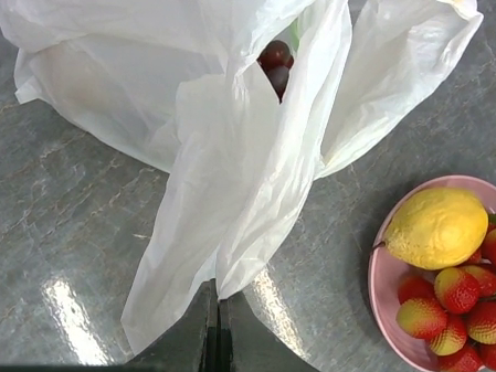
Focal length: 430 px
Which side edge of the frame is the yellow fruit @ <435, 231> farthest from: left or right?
Left
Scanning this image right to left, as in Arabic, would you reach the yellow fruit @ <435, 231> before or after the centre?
Before
